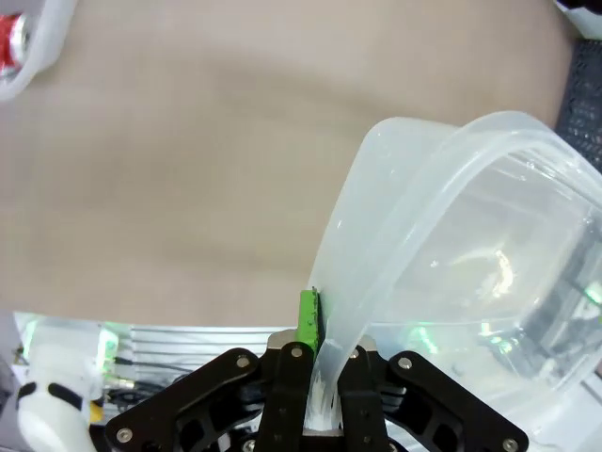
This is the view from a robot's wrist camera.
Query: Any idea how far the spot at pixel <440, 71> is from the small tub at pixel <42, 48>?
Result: The distance is about 474 mm.
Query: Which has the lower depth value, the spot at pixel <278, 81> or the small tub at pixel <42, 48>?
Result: The nearer one is the small tub at pixel <42, 48>.
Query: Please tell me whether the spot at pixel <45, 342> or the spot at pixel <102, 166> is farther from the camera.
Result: It's the spot at pixel <45, 342>.
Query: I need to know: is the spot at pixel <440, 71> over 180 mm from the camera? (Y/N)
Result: Y
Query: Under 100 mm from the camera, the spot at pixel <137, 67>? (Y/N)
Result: N
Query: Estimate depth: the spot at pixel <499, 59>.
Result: 393 mm.
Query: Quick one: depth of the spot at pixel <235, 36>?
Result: Around 296 mm.
